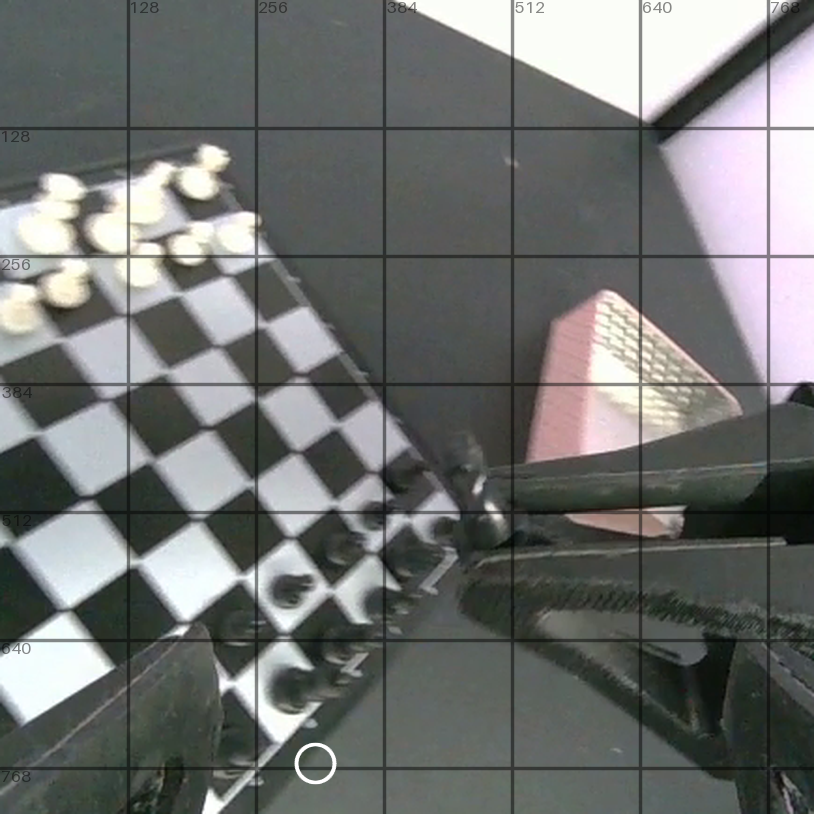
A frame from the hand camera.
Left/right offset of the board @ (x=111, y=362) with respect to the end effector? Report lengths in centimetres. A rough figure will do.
left by 16 cm
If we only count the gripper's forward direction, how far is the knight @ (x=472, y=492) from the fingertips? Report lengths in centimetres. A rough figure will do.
5 cm
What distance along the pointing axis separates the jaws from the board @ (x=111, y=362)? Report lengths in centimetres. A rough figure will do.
23 cm
